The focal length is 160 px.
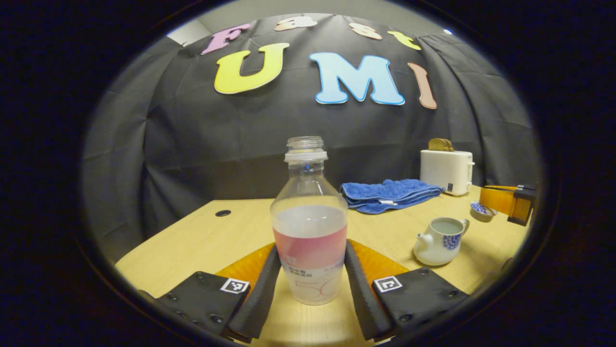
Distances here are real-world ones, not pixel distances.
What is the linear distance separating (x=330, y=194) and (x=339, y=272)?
0.265 feet

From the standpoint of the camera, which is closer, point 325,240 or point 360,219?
point 325,240

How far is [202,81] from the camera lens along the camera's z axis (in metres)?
0.473

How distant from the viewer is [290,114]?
1.697ft

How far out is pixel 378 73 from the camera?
1.598 ft

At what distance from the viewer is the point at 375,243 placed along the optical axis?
0.826 ft

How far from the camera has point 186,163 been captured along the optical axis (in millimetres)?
530

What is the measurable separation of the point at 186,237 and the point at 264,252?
0.355m

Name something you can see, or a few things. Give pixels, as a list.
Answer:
- water bottle [309, 226]

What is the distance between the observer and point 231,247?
10.61 inches

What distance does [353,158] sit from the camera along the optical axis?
0.552 meters

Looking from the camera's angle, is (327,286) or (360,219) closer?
(327,286)

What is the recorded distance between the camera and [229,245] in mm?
276

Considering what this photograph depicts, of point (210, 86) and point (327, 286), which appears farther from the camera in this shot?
point (210, 86)

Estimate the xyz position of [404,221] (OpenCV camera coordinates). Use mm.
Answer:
(239, 130, 314)

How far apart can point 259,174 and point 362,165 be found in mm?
395

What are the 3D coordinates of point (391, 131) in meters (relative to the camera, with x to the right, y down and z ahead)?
(0.333, -0.198, 0.529)

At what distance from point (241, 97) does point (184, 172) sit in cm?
45.8
